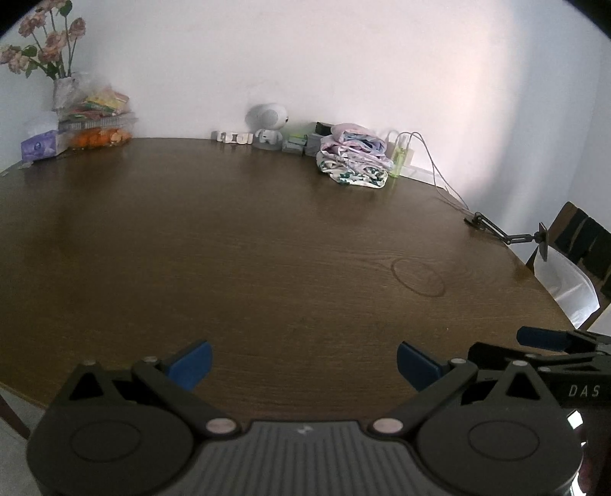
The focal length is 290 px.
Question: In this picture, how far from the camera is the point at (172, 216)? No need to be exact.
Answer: roughly 349 mm

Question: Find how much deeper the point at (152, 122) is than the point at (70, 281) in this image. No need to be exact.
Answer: roughly 476 mm

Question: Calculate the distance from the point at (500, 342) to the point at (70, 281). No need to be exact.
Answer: roughly 475 mm

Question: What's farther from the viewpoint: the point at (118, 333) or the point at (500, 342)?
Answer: the point at (500, 342)

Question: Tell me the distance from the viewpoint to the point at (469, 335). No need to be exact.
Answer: roughly 270 mm

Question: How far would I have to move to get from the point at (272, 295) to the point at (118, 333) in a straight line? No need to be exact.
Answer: roughly 144 mm

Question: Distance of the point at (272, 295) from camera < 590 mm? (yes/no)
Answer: yes

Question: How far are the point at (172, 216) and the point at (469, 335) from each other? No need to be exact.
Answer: roughly 394 mm

